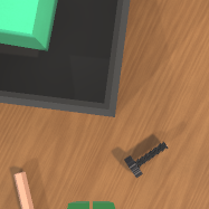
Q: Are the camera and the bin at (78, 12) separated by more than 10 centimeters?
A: yes
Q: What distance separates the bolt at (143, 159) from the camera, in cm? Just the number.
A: 23.1
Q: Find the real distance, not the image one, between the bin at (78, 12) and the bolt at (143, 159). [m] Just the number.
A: 0.090
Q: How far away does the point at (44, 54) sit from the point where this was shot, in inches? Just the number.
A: 9.6
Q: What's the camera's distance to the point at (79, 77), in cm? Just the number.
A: 24.2
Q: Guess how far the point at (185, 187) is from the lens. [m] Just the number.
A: 0.235
